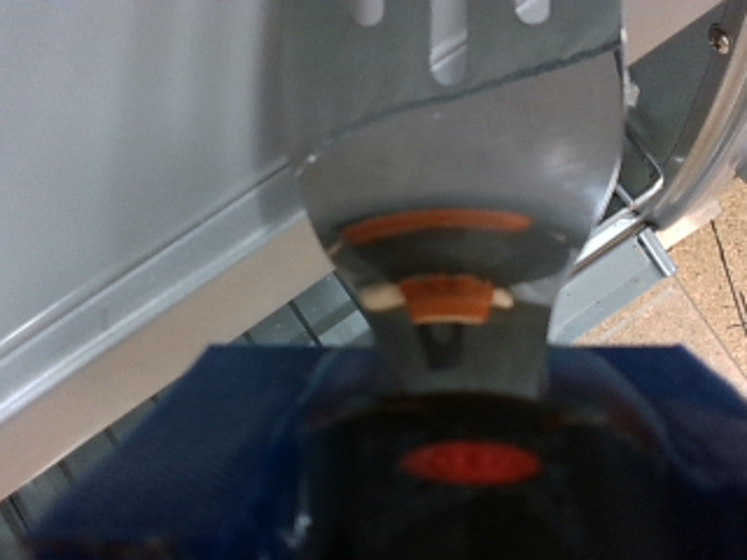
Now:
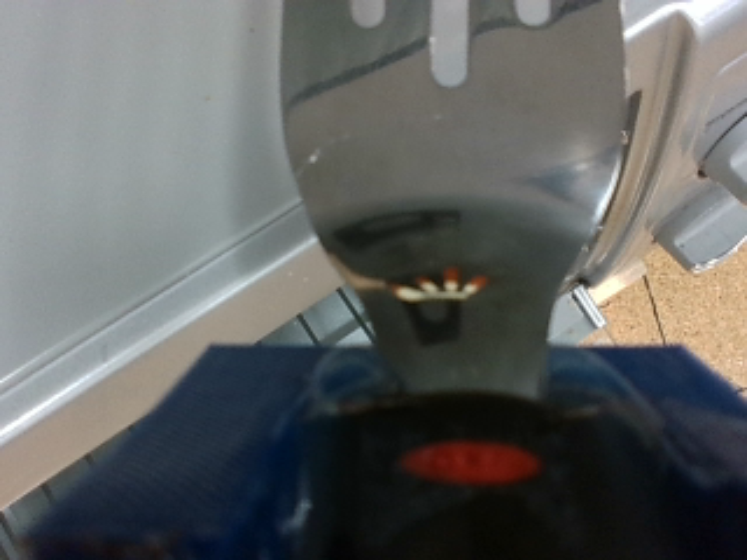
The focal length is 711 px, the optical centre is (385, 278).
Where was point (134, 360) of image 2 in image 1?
[143, 325]
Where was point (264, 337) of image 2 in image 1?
[299, 294]
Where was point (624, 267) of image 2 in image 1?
[698, 207]
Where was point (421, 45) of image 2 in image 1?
moved
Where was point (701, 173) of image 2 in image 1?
out of view
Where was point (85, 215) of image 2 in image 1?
[77, 150]
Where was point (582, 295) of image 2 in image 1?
[649, 239]
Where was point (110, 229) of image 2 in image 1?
[108, 167]
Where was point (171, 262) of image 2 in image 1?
[183, 206]
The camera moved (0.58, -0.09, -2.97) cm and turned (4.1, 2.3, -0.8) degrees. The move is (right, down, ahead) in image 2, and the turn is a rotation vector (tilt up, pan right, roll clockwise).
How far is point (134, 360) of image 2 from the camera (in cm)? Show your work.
Match in image 1: (143, 325)
Lens distortion: small
With the camera's turn undone = (143, 325) rotated by (-4.1, -2.3, 0.8) degrees = (108, 374)
Parallax in x = 108 - 134 = -26 px
Pixels from centre = 108 - 385 = -277 px
Depth = (focal length * move right - pixels from centre * move ahead) / parallax = (711 * 0.58 - (-277) * (-2.97)) / (-26) = (412.38 - 822.69) / (-26) = -410.31 / (-26) = 15.8 cm
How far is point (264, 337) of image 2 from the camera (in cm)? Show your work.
Match in image 1: (299, 294)
Lens distortion: small
With the camera's turn undone = (299, 294) rotated by (-4.1, -2.3, 0.8) degrees = (269, 344)
Parallax in y = 344 - 337 = 7 px, too small to triangulate
Depth: about 17.6 cm
